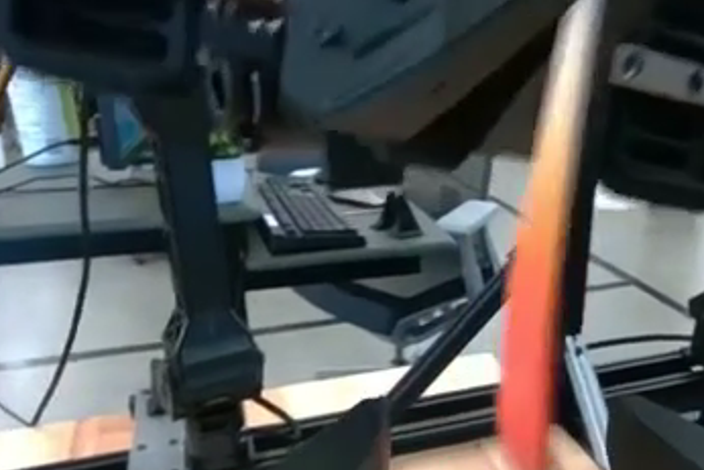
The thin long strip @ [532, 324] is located 0.021 m from the end effector's fingertips.
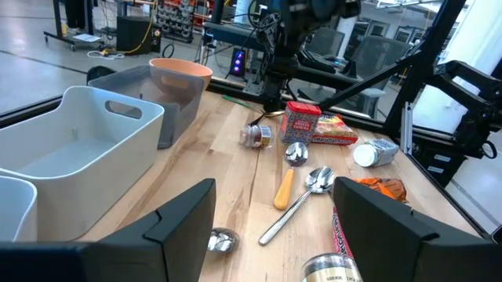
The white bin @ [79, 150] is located 0.350 m from the end effector's fingertips.
